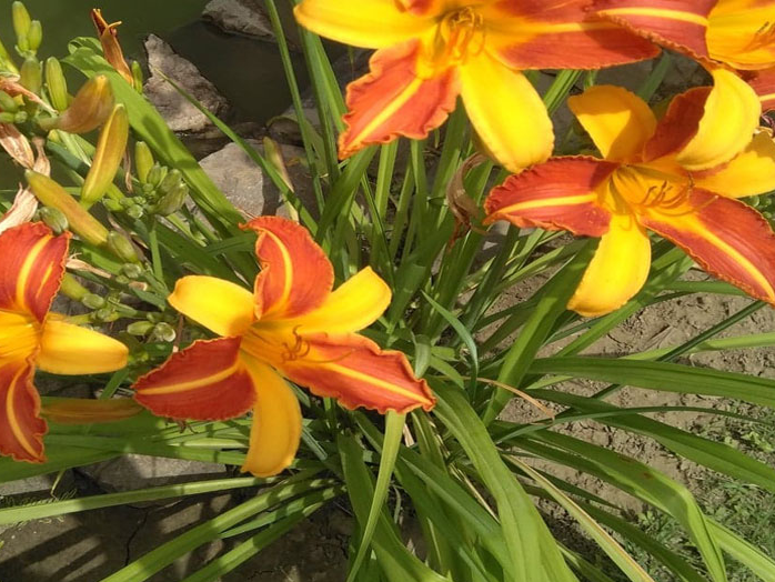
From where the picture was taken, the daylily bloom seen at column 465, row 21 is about 13.1 in away.
